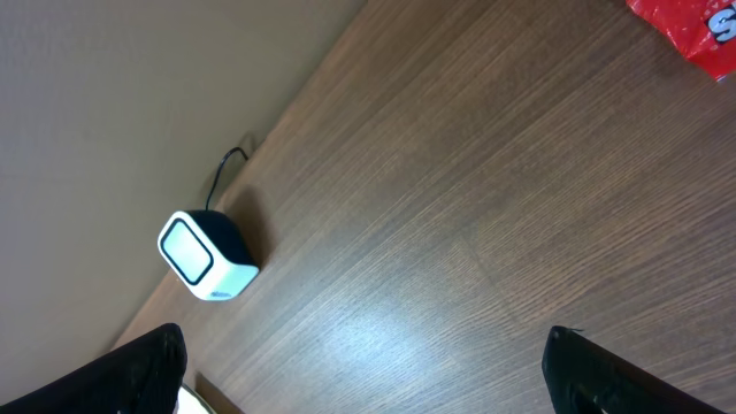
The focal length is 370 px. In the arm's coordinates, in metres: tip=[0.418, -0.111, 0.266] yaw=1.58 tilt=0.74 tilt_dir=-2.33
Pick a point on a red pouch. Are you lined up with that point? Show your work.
Red pouch: at (696, 22)
Going straight down, the gripper lands at: (539, 263)
Gap right in the picture ≈ 0.107 m
Gap up in the picture ≈ 0.174 m
Picture right, in the arm's axes = (cos(yaw), sin(yaw)) = (cos(1.58), sin(1.58)) = (-0.009, 1.000)
Picture up, in the arm's axes = (-sin(yaw), cos(yaw)) = (-1.000, -0.009)
Move = gap right × picture right + gap up × picture up = 0.107 × (-0.009, 1.000) + 0.174 × (-1.000, -0.009) = (-0.175, 0.105) m
New position = tip + move = (0.418, -0.111) + (-0.175, 0.105) = (0.243, -0.006) m
Length of the move = √((-0.175)² + 0.105²) = 0.204 m
Lined up (within 0.02 m)? 0.204 ≥ 0.02, so no
